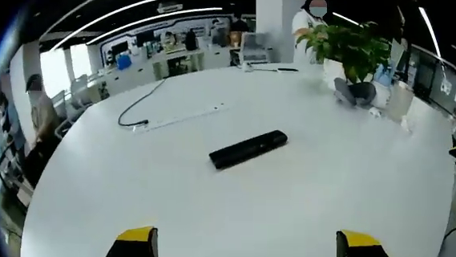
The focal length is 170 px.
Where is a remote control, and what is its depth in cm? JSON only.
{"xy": [248, 148], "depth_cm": 29.8}
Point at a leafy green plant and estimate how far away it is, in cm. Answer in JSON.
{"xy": [347, 48], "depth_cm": 44.8}
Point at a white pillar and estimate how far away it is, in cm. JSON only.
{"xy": [283, 12], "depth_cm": 203.0}
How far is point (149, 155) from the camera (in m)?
0.299
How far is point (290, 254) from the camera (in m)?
0.160
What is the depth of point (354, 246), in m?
0.066
